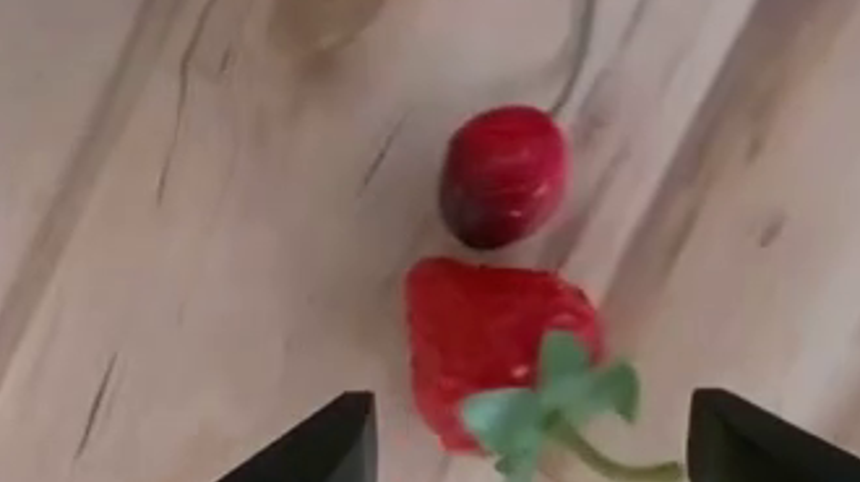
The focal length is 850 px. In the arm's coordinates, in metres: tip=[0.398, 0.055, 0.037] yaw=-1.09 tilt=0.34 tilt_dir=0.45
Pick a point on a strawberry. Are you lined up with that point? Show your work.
Strawberry: pixel (514, 379)
Going straight down, the gripper lands at: (535, 410)
Error right in the image ≈ -0.003 m
Error up in the image ≈ 0.005 m
Image right, in the arm's axes = (cos(yaw), sin(yaw)) = (cos(-1.09), sin(-1.09)) = (0.462, -0.887)
Image up, in the arm's axes = (-sin(yaw), cos(yaw)) = (0.887, 0.462)
Move = error right × image right + error up × image up = -0.003 × (0.462, -0.887) + 0.005 × (0.887, 0.462) = (0.003, 0.005) m
Target = tip + move = (0.398, 0.055) + (0.003, 0.005) = (0.401, 0.060) m
Length of the move = √(0.003² + 0.005²) = 0.006 m
Lined up (within 0.02 m)? 0.006 < 0.02, so yes
